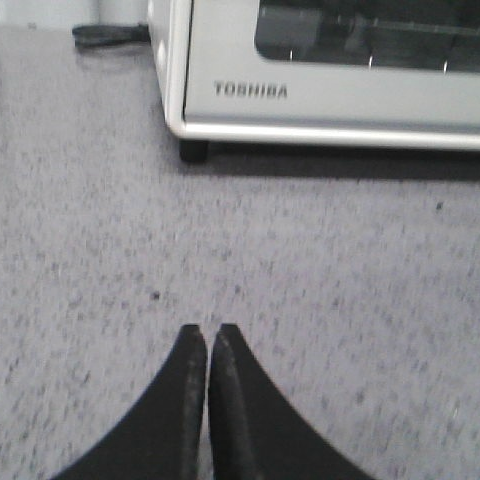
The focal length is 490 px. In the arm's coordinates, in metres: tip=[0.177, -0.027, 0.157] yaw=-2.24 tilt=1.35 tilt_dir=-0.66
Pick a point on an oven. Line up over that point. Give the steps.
Oven: pixel (341, 90)
Going straight down, the gripper lands at: (205, 476)
Offset right in the image ~ 0.071 m
Offset up in the image ~ 0.185 m
Image right, in the arm's axes = (cos(yaw), sin(yaw)) = (cos(-2.24), sin(-2.24)) = (-0.620, -0.784)
Image up, in the arm's axes = (-sin(yaw), cos(yaw)) = (0.784, -0.620)
Move = offset right * image right + offset up * image up = 0.071 * (-0.620, -0.784) + 0.185 * (0.784, -0.620) = (0.101, -0.170) m
Goal = tip + move = (0.177, -0.027) + (0.101, -0.170) = (0.278, -0.197) m
Distance to move = sqrt(0.101**2 + (-0.170)**2) = 0.198 m
Already lined up (within 0.02 m)? 0.198 >= 0.02, so no
